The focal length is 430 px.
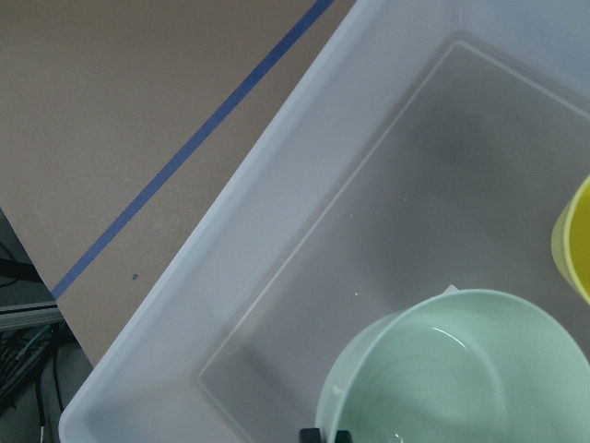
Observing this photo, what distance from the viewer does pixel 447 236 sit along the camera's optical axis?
257 mm

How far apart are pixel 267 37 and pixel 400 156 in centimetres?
13.3

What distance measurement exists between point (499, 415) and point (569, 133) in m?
0.157

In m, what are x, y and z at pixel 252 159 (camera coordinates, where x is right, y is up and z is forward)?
(-0.019, 0.029, 0.192)

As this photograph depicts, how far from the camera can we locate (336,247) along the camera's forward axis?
0.280 meters

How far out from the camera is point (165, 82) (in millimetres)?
339

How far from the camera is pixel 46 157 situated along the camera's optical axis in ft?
1.242

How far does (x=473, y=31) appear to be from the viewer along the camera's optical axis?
0.846 ft

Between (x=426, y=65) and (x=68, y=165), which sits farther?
(x=68, y=165)

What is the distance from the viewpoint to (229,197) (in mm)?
198

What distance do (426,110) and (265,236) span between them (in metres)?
0.128

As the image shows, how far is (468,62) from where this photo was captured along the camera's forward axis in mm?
261

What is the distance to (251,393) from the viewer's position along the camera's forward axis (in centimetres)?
29.4

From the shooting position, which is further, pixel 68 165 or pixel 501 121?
pixel 68 165

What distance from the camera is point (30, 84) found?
0.392m

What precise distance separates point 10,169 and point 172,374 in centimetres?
25.6

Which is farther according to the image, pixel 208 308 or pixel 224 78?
pixel 224 78

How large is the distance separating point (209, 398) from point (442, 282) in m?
0.179

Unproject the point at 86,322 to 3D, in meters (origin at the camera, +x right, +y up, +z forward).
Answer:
(-0.171, -0.081, 0.351)

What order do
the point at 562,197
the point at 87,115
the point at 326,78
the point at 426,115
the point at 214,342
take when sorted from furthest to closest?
1. the point at 87,115
2. the point at 214,342
3. the point at 426,115
4. the point at 562,197
5. the point at 326,78

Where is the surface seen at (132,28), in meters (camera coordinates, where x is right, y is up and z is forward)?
(-0.135, 0.162, 0.355)

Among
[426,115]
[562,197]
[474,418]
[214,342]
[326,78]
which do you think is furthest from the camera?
[214,342]

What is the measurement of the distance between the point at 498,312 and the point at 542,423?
0.056 metres
